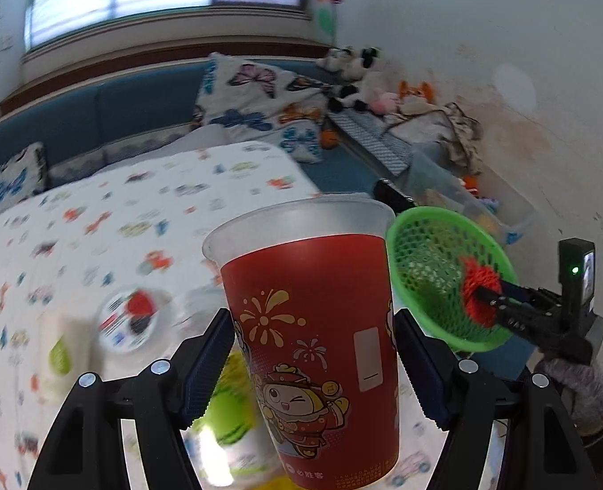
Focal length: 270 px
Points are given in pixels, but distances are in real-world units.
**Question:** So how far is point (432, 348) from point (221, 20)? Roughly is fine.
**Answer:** 199 cm

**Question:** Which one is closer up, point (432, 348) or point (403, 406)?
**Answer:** point (432, 348)

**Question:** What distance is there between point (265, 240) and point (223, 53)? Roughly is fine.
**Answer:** 151 cm

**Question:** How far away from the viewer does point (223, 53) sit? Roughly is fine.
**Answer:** 114 cm

